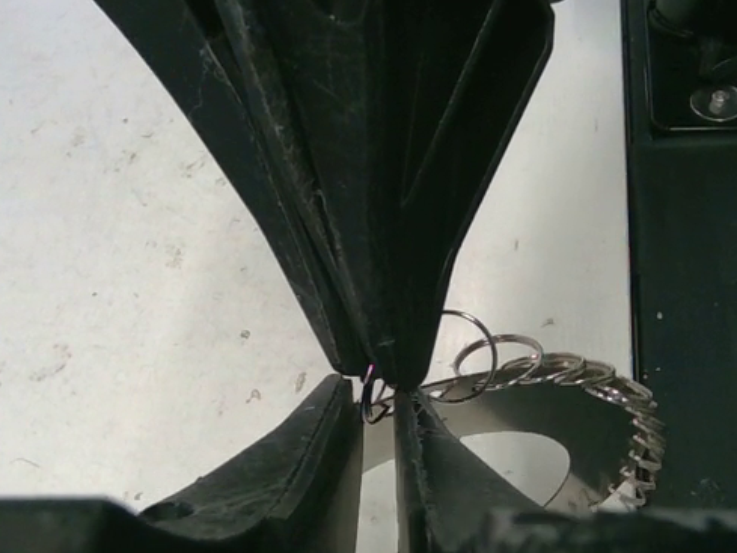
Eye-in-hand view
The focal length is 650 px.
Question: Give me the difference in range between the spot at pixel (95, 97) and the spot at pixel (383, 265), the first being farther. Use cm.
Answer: about 39.0 cm

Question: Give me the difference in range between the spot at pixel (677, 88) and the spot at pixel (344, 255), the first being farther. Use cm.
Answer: about 26.3 cm

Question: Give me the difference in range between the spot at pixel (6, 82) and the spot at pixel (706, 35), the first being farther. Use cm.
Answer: about 15.6 cm

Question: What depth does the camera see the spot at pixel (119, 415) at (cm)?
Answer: about 33.3 cm

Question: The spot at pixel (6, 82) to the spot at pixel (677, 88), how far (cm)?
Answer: about 49.7 cm

